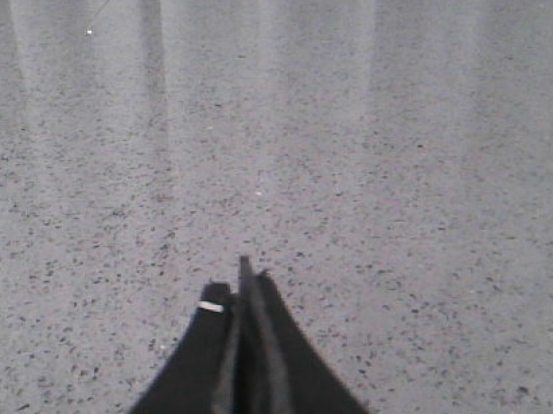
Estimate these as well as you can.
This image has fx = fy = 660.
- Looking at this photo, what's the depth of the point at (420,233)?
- 29.4cm
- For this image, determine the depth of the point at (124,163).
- 34.3cm
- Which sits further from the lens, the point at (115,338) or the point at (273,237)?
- The point at (273,237)
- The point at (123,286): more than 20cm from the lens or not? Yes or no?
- Yes
